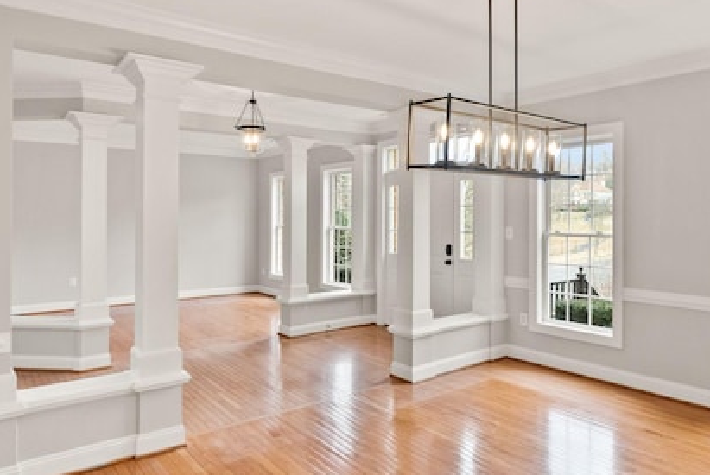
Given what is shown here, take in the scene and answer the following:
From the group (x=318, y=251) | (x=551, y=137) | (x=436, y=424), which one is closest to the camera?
(x=551, y=137)

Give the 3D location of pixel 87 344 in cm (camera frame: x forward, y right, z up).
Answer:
(557, -258, -103)

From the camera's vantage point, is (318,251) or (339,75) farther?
(318,251)

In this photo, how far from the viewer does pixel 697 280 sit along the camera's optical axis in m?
4.12

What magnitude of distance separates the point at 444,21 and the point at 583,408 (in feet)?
10.1

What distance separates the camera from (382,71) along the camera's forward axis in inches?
179

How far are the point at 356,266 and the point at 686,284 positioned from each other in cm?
441

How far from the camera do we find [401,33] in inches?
147

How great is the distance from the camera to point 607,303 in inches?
193

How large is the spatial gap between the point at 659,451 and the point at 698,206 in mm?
1918

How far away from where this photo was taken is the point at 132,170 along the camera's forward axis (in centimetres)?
927

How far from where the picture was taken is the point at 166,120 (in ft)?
11.9

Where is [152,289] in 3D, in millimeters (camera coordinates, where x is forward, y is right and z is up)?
(3642, -1290, -326)

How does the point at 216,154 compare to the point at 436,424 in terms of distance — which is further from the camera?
the point at 216,154

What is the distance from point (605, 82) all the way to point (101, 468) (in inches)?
189

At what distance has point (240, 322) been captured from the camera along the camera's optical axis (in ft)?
25.8

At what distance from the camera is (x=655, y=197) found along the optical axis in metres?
4.37

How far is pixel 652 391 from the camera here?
4448 mm

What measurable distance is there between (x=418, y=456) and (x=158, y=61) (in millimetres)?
2996

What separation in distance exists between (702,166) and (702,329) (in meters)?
1.28

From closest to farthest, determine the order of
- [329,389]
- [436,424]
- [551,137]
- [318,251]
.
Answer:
[551,137]
[436,424]
[329,389]
[318,251]

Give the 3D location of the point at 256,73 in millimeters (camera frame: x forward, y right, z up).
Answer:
(3940, -702, 1193)

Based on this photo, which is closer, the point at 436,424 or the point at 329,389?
the point at 436,424
